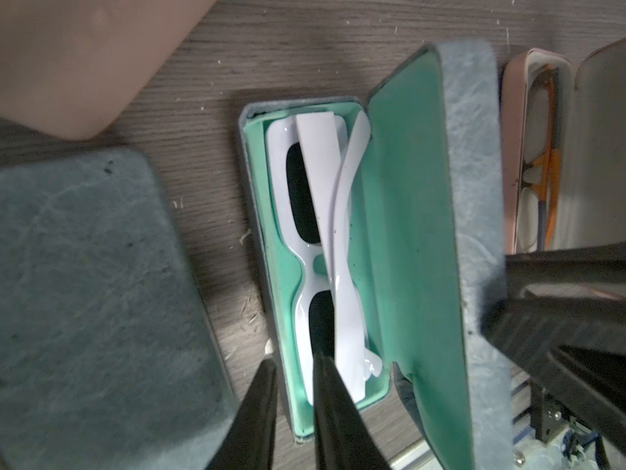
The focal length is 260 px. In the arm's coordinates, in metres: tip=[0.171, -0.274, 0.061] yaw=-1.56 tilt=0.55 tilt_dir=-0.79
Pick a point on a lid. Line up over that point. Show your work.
Lid: pixel (432, 167)
Where the gripper would land: (255, 322)
Gap right in the image ≈ 0.045 m
Gap up in the image ≈ 0.070 m
Image right, in the arm's axes = (cos(yaw), sin(yaw)) = (cos(-1.56), sin(-1.56)) = (0.011, -1.000)
Image up, in the arm's axes = (-sin(yaw), cos(yaw)) = (1.000, 0.011)
Move = gap right × image right + gap up × image up = 0.045 × (0.011, -1.000) + 0.070 × (1.000, 0.011) = (0.070, -0.044) m
Goal = tip + move = (0.171, -0.274) + (0.070, -0.044) = (0.241, -0.318) m
Length of the move = √(0.070² + (-0.044)²) = 0.083 m
Lined up to begin with (within 0.02 m)? 0.083 ≥ 0.02, so no
